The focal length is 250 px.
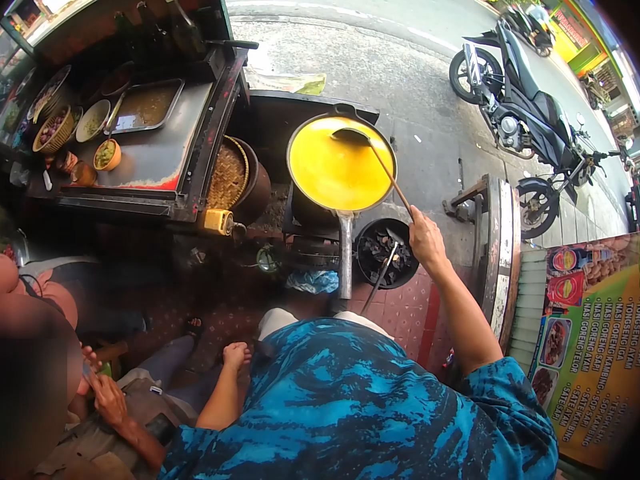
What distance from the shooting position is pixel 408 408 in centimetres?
19.0

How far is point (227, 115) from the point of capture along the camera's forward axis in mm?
632

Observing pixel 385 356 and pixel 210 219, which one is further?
pixel 210 219

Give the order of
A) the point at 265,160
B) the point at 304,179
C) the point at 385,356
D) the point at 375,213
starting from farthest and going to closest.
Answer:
the point at 375,213, the point at 265,160, the point at 304,179, the point at 385,356

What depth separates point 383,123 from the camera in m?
1.583

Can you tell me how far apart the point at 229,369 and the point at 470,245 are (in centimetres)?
160.3

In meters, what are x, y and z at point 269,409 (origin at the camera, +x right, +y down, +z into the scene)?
(-0.049, 0.176, 0.206)

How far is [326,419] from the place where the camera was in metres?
0.190

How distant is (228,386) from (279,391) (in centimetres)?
31.0

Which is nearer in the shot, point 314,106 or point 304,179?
point 304,179

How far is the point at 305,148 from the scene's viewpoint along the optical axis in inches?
27.53

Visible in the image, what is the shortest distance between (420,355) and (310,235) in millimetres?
1036

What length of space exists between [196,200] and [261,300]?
0.849 meters

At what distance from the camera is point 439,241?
47.0 centimetres

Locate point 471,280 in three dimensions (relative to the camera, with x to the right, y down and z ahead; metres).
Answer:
(1.014, 0.261, 1.402)

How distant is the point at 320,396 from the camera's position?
0.227 metres

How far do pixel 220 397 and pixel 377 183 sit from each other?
684 millimetres

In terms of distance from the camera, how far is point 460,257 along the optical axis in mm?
1455

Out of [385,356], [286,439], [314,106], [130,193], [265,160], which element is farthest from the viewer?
[265,160]

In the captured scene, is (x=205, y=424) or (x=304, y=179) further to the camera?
(x=304, y=179)

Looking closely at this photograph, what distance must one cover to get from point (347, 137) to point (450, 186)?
1.218 m

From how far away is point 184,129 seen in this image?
506mm

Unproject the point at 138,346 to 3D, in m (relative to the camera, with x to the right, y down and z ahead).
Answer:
(-1.093, 0.645, 1.084)
